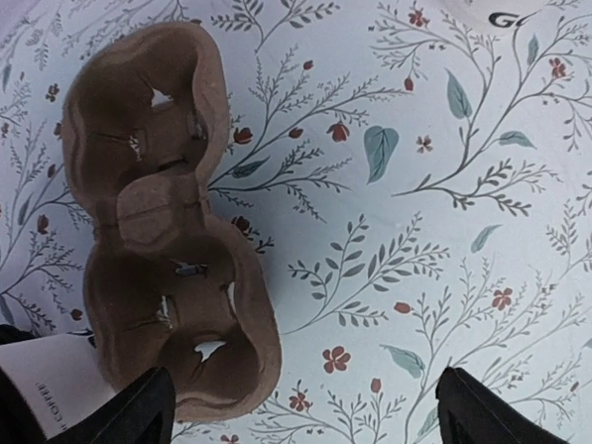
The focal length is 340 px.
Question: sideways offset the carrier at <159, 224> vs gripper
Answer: Left by 6.9 cm.

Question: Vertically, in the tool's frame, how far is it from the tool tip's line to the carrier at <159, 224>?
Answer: Up by 2.0 cm.

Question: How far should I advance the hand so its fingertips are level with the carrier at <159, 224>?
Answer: 7.1 cm.

